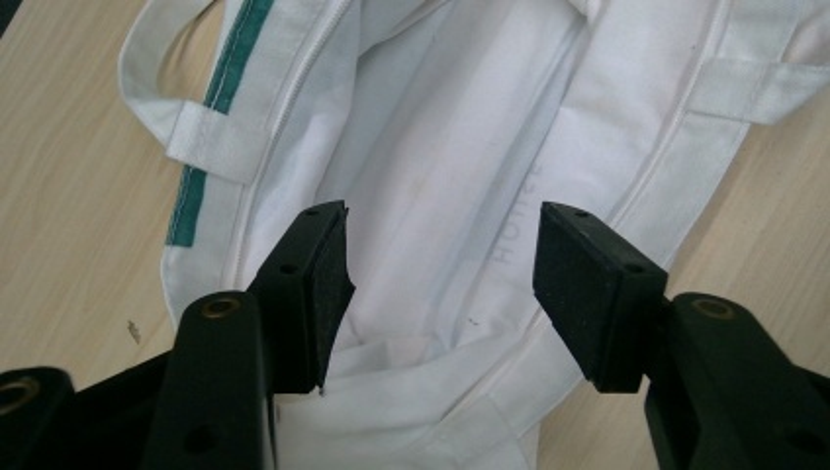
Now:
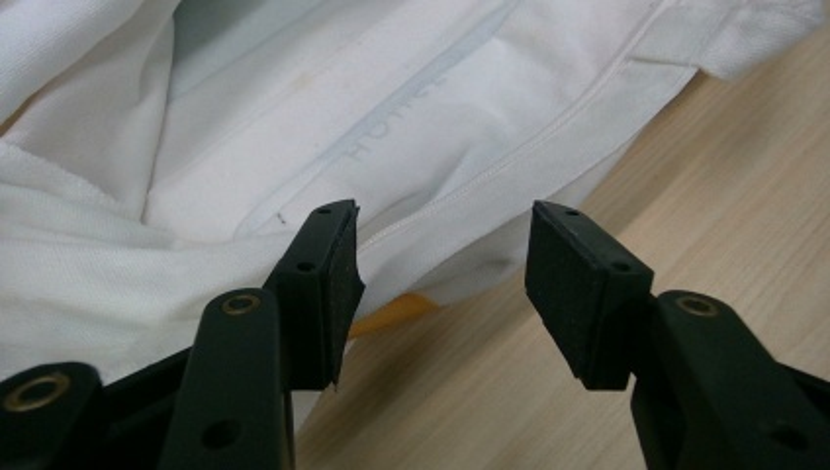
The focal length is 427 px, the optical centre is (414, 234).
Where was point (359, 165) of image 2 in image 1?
[510, 266]
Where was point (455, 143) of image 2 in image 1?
hidden
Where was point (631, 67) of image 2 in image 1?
[691, 120]
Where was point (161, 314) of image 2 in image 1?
[439, 413]
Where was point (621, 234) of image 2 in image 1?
[706, 234]
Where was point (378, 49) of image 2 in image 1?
[464, 136]
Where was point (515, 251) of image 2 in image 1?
hidden
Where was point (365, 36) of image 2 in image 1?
[448, 127]
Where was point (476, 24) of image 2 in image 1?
[537, 86]
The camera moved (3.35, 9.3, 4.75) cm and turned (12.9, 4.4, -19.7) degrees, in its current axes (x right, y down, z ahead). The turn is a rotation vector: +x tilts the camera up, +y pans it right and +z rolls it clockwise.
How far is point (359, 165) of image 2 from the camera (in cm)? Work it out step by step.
In image 1: (510, 266)
Lens distortion: small
With the camera's turn undone = (510, 266) rotated by (-12.9, -4.4, 19.7) degrees = (447, 390)
Disparity in y = 390 - 165 = 225 px
Pixels from centre = 390 - 234 = 156 px
Depth = (focal length · move down - pixels from centre · move ahead) / disparity = (427 · 9.3 - 156 · 4.75) / 225 = (3971.1 - 741) / 225 = 3230.1 / 225 = 14.4 cm
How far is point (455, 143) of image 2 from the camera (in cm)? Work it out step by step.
In image 1: hidden, so can't triangulate
Depth ≈ 15.4 cm
